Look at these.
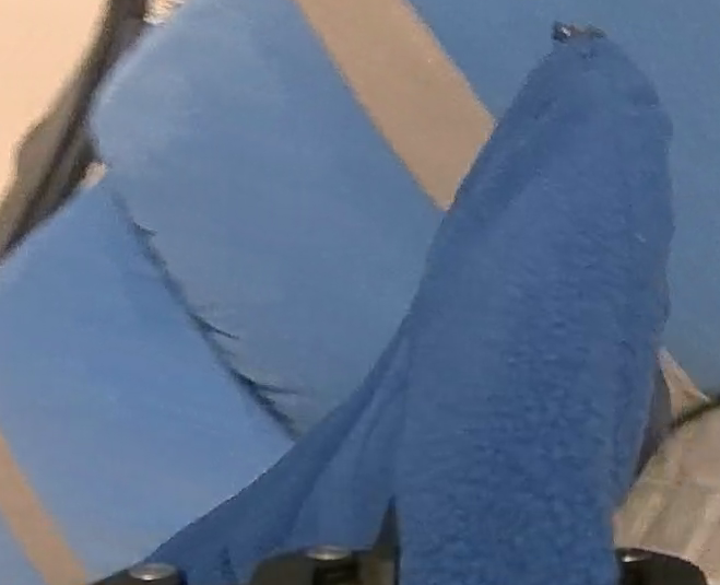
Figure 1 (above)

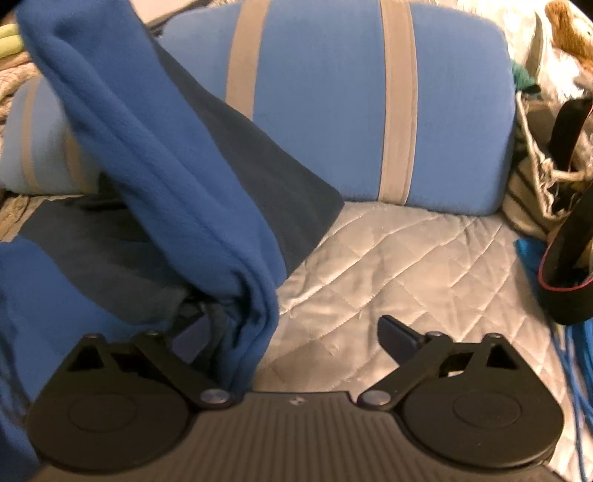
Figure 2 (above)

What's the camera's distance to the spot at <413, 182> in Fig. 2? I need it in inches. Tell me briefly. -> About 13.5in.
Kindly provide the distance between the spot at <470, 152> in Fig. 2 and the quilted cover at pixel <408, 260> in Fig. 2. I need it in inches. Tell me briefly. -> Somewhere around 7.5in.
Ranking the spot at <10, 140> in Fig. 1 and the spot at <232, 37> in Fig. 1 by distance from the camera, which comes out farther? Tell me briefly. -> the spot at <10, 140> in Fig. 1
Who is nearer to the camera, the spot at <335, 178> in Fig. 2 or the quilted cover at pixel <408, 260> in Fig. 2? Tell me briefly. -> The quilted cover at pixel <408, 260> in Fig. 2 sits closer.
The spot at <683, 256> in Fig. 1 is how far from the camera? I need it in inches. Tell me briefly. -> Close to 12.8in.
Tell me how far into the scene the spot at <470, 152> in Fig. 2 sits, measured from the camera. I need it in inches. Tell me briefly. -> Estimated at 12.0in.
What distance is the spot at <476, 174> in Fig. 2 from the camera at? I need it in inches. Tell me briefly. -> 12.4in, roughly.
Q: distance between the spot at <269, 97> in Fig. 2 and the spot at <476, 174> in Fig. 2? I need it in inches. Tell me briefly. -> About 12.0in apart.
